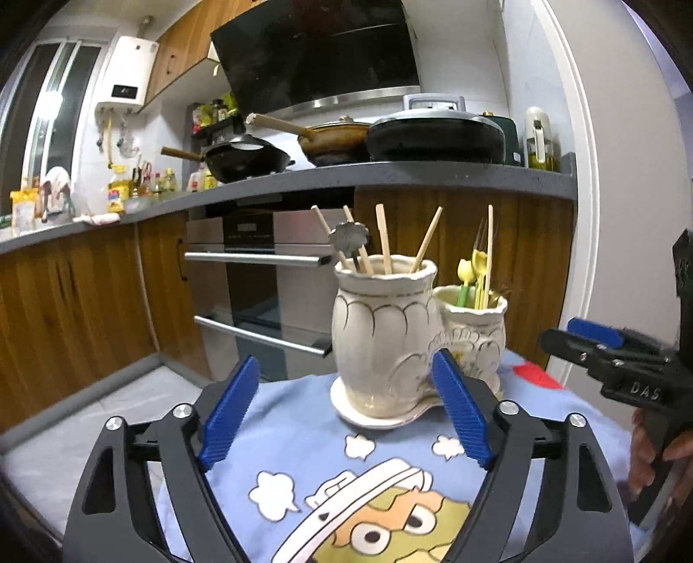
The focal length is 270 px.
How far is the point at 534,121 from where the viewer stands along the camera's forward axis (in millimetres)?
339

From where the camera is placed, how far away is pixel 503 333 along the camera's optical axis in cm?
21.8

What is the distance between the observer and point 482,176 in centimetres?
38.0

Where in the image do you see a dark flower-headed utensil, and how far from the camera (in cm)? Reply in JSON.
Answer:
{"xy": [349, 236], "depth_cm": 17.8}

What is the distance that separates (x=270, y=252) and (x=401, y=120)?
417 mm

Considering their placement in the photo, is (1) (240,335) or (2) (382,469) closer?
(2) (382,469)

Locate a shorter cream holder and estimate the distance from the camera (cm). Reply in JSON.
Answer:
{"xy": [477, 329], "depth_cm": 20.8}

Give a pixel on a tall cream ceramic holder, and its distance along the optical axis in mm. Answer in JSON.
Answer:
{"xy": [383, 334], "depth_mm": 188}

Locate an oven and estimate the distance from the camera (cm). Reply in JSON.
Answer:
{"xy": [256, 282], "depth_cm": 66.6}

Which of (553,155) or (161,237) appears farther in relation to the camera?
(161,237)

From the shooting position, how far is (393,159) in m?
0.46

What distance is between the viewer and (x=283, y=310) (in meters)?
0.65

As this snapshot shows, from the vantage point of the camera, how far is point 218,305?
75.9 cm

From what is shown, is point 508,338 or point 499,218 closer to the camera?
point 499,218

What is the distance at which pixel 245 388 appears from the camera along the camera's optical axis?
0.305 ft

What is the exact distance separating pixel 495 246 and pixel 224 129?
1480 millimetres

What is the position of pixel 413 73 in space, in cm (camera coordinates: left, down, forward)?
(-25.3, -80.4, 75.2)

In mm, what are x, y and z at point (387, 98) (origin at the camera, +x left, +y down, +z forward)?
(-166, -764, 881)

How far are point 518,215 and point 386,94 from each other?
0.79 m

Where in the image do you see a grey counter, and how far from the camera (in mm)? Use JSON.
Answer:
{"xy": [390, 176], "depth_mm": 444}

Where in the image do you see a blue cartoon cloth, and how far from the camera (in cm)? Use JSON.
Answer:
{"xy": [329, 477], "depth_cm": 17.3}

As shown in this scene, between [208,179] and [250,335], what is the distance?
106.7cm

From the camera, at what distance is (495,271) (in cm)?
43.4
